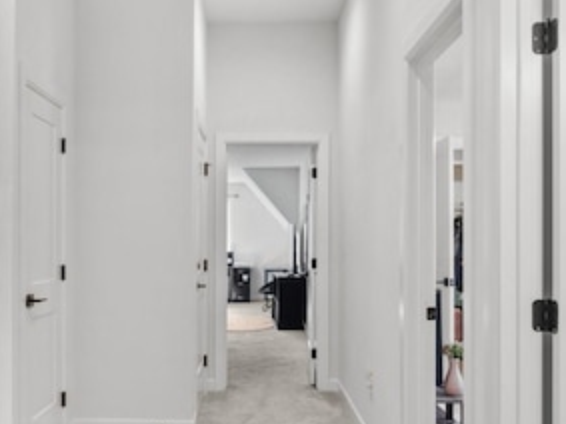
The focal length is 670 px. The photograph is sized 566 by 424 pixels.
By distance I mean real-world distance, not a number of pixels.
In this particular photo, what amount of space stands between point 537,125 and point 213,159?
394cm

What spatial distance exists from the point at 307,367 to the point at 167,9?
3619mm

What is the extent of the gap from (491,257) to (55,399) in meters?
2.80

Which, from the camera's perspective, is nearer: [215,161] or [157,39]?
[157,39]

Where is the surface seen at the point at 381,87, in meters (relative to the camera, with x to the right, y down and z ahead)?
(0.51, -0.66, 3.63)

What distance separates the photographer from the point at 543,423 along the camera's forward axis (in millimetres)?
1762

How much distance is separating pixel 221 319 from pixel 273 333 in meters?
3.84

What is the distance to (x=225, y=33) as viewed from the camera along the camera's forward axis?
560 cm

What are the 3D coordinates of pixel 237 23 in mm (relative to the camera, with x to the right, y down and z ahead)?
(-390, -1546, 5585)

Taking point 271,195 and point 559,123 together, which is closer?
point 559,123

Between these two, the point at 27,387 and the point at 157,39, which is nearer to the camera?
the point at 27,387

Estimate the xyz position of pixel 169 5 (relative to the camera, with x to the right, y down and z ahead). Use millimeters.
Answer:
(-722, -1289, 4228)

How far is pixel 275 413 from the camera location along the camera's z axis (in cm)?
468

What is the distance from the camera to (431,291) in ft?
9.81

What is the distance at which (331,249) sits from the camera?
5542 millimetres

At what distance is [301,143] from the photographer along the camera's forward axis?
5613 mm

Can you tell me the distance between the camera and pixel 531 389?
1.75 m

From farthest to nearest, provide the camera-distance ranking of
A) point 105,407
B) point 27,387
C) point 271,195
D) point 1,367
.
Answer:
1. point 271,195
2. point 105,407
3. point 27,387
4. point 1,367

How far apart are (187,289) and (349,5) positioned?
2382 mm

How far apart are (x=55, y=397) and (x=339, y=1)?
3.45 metres

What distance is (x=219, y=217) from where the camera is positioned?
553 cm

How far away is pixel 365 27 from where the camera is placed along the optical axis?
4165 millimetres

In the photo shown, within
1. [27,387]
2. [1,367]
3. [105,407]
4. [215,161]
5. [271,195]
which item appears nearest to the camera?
[1,367]
